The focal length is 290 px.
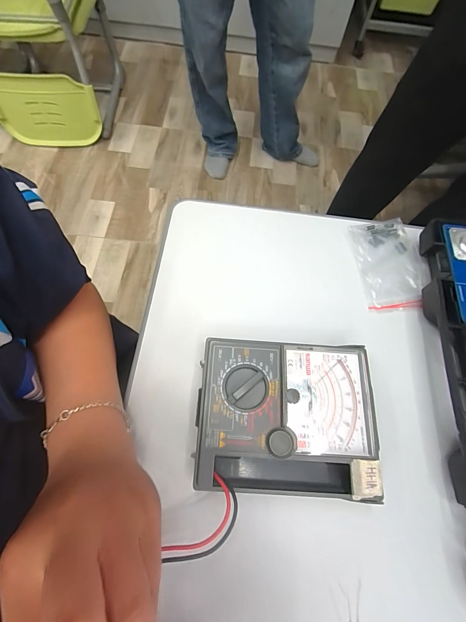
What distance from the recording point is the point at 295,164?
1.186 metres

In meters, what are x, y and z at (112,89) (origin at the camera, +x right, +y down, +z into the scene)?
(-0.541, -0.994, 1.315)

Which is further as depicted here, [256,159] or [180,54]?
[180,54]

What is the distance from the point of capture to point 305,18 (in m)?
0.732

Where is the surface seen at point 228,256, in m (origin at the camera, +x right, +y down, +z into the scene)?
(-0.005, -0.066, 0.354)

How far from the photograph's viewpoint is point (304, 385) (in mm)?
258

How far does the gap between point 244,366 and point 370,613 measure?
2.038 feet

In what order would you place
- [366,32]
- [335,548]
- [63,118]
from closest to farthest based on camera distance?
[335,548], [63,118], [366,32]

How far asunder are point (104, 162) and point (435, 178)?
4.116ft

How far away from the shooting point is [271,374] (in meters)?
0.258

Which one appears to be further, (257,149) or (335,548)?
(257,149)

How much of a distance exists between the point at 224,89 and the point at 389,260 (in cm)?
92.1

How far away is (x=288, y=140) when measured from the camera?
106.5 centimetres

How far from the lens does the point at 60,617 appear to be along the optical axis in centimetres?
9.9

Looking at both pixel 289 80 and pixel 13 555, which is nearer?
pixel 13 555

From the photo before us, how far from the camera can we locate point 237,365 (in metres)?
0.260

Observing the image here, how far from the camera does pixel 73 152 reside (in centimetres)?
123.1

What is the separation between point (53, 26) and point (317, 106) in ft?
3.284

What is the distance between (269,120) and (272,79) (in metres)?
0.134

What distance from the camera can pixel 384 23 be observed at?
4.194ft

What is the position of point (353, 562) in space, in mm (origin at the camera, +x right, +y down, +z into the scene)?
(101, 210, 246)

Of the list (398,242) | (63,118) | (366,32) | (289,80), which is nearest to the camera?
(398,242)

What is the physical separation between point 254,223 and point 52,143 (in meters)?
1.280
